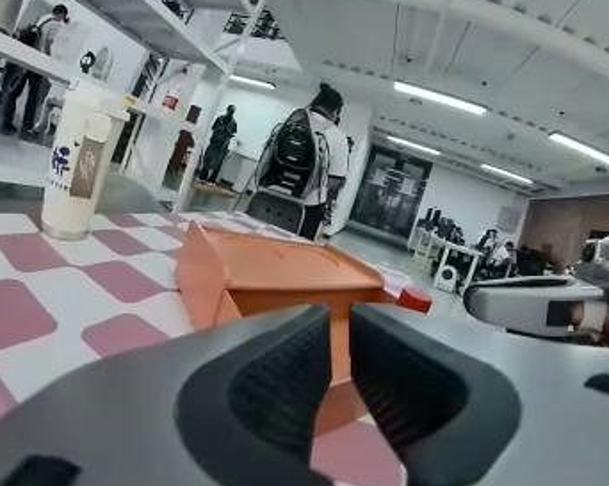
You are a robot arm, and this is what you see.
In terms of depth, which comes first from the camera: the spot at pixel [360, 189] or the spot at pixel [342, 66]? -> the spot at pixel [342, 66]
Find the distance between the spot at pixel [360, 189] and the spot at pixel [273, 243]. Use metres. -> 4.77 m
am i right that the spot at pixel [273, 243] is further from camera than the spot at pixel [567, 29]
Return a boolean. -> false
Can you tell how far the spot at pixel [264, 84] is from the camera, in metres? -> 4.37 m
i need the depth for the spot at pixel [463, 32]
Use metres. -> 1.85 m
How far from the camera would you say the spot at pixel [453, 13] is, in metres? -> 1.47 m
